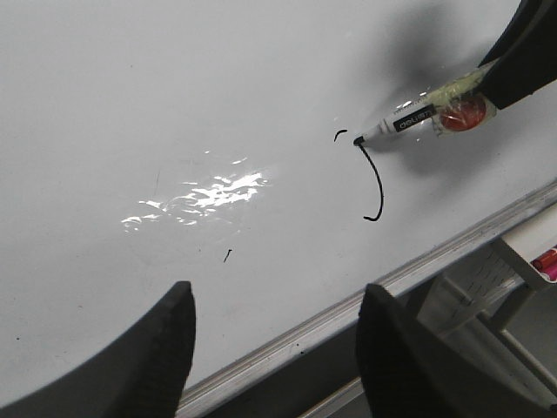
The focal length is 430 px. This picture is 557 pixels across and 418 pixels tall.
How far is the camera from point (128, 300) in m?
0.251

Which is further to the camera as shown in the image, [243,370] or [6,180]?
[243,370]

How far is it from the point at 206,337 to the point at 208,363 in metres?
0.017

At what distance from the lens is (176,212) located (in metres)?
0.261

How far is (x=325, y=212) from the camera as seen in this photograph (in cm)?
30.1

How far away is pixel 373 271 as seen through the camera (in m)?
0.318

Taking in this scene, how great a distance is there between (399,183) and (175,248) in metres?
0.173

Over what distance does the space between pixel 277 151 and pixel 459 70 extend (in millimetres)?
172

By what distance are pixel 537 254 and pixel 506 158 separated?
0.232 metres

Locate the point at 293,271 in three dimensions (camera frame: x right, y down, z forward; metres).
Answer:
(0.010, 0.054, 0.292)

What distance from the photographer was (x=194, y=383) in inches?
10.50

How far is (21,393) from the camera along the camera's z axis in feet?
0.753

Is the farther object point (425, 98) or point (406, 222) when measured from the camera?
point (406, 222)

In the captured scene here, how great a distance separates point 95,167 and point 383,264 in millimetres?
209

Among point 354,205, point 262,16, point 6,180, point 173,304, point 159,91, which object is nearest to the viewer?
point 173,304

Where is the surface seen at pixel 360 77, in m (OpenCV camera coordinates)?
(0.059, -0.082, 0.311)

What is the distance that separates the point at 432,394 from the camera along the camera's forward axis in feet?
0.224

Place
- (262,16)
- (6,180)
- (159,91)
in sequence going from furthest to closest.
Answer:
(262,16) → (159,91) → (6,180)

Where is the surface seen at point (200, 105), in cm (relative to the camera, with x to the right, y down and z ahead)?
(-4.9, -5.3, 26.6)

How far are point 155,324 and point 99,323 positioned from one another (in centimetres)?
18.1

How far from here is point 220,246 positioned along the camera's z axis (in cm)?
27.2

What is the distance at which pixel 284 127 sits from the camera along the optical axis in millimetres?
288
